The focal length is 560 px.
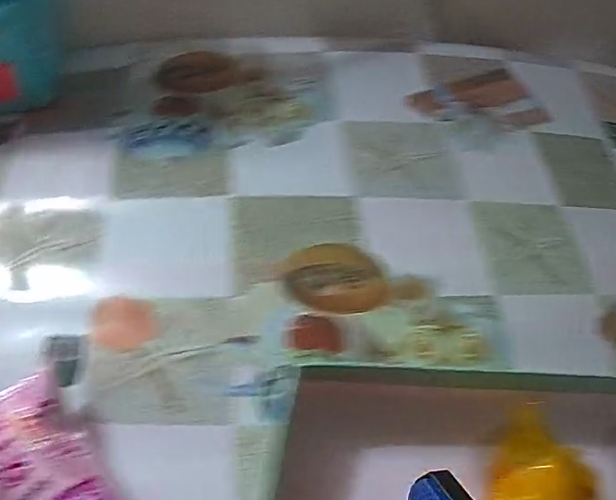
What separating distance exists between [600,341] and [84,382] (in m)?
0.261

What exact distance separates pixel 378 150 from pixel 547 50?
0.199 m

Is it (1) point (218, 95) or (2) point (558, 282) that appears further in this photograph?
(1) point (218, 95)

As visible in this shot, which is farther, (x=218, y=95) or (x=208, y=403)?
(x=218, y=95)

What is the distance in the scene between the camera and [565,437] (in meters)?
0.232

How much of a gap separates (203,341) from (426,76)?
23.7 centimetres

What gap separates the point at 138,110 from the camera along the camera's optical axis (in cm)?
32.9

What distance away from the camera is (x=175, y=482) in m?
0.205

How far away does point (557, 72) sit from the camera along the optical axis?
1.243 ft

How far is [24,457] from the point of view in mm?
167

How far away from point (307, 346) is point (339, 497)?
7.0 centimetres

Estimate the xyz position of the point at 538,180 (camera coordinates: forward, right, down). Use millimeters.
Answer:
(324, 145, -45)

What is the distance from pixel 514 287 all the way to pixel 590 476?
114 millimetres

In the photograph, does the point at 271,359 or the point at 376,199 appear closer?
the point at 271,359

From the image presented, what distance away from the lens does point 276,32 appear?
14.80 inches

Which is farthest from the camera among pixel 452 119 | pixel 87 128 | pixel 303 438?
pixel 452 119

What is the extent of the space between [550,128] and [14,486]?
14.68 inches

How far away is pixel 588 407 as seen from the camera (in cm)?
23.4

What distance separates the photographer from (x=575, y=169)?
334mm

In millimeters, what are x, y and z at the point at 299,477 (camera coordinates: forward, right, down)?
(210, -1, 90)

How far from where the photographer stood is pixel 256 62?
1.174 feet

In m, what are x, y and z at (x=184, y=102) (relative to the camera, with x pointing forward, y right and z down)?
(0.335, -0.074, -0.094)

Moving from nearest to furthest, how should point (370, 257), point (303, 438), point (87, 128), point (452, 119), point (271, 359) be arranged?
point (303, 438)
point (271, 359)
point (370, 257)
point (87, 128)
point (452, 119)
